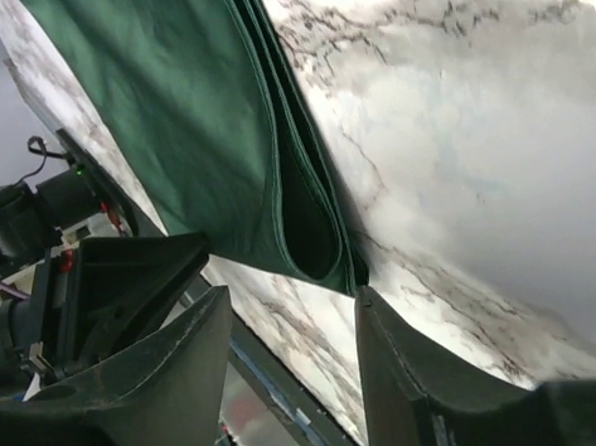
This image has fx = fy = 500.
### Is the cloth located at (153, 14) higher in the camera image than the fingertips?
yes

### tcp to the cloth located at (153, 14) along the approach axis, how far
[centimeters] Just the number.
13.9

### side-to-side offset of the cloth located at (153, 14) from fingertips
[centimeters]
6.5 left

